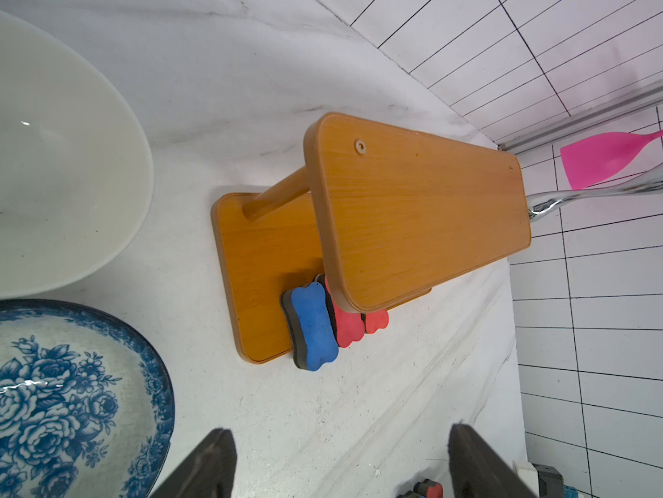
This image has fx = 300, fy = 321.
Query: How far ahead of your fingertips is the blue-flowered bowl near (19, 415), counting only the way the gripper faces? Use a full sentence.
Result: Along the tool axis, the blue-flowered bowl near (19, 415) sits beyond the tool tip by 0.045 m.
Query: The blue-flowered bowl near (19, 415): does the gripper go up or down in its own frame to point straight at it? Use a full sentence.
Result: To aim directly at the blue-flowered bowl near (19, 415), the end effector must shift, in its own frame, down.
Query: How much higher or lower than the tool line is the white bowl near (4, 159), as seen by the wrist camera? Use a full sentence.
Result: To bring the jaws onto the white bowl near (4, 159) vertically in the wrist view, the gripper should travel 0.062 m up.
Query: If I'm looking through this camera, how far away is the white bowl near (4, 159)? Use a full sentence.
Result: Relative to the camera, the white bowl near (4, 159) sits at a depth of 0.169 m.
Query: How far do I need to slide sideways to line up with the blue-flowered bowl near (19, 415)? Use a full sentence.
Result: The horizontal offset in the image from the tool tip to the blue-flowered bowl near (19, 415) is 0.163 m left.
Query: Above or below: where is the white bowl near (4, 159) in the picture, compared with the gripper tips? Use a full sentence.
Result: The white bowl near (4, 159) appears above the gripper tips in the picture.
